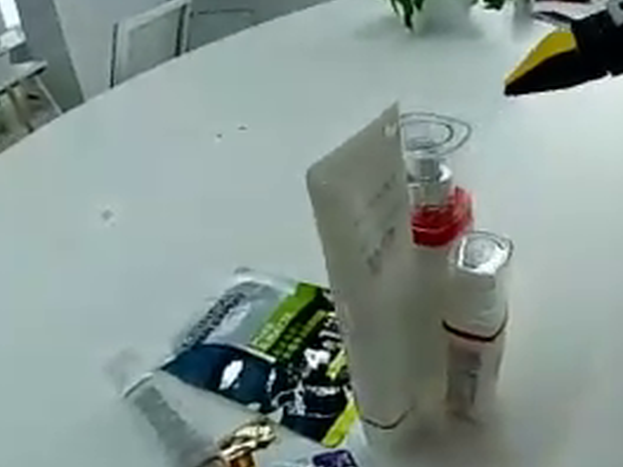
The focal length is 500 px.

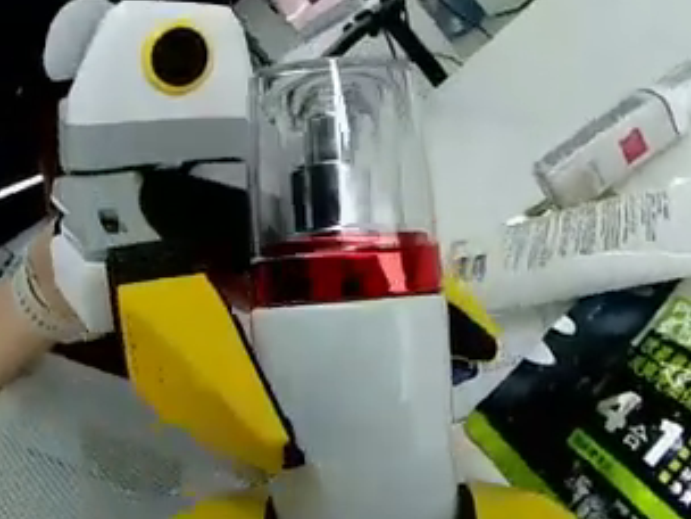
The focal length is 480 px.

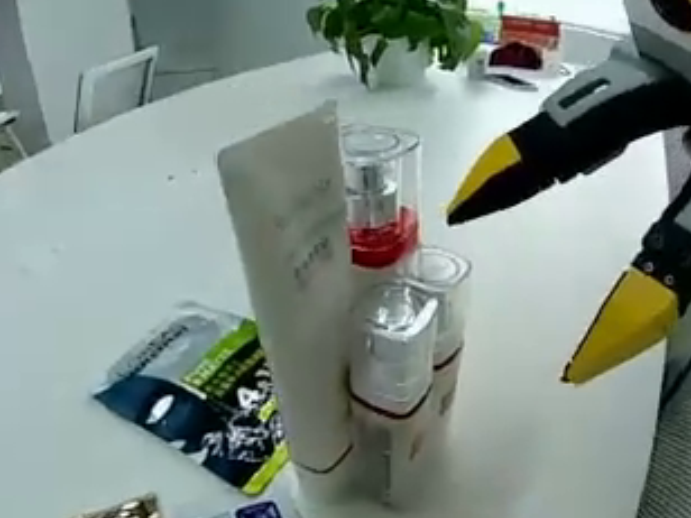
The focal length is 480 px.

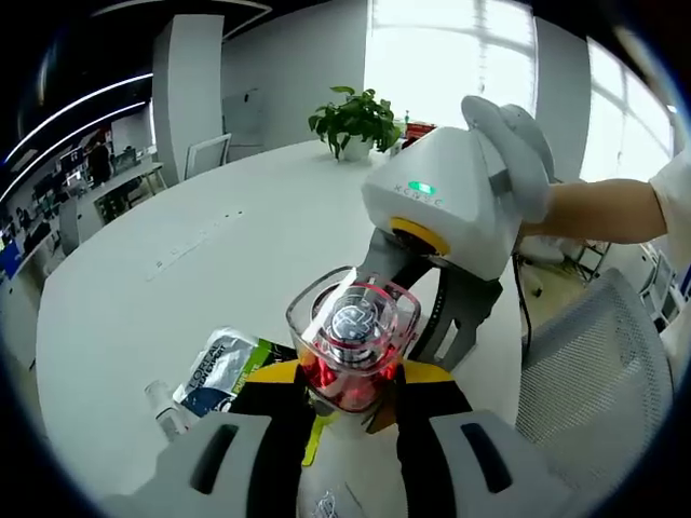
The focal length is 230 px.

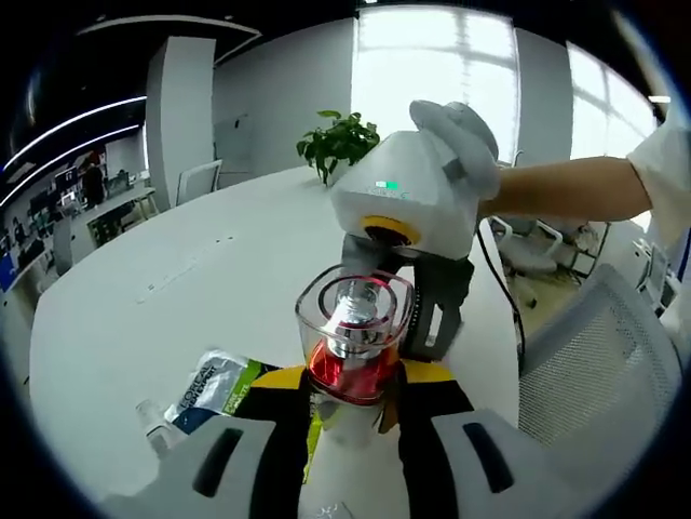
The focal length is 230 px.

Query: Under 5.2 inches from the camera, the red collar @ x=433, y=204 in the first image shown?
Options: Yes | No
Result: No
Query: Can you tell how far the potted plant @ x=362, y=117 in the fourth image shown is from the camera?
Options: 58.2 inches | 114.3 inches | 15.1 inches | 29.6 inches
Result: 29.6 inches
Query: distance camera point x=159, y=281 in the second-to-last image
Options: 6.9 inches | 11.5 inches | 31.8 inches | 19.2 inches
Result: 11.5 inches
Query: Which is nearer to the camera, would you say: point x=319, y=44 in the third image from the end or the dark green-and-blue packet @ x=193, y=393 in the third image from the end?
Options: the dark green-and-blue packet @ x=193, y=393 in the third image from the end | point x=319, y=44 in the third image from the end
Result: the dark green-and-blue packet @ x=193, y=393 in the third image from the end
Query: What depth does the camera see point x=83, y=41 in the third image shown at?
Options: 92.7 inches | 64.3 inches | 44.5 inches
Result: 92.7 inches
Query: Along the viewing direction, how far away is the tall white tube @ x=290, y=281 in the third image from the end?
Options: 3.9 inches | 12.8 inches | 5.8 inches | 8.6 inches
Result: 5.8 inches
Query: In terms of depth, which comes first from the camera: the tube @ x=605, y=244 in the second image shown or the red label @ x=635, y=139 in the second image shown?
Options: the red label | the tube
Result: the tube
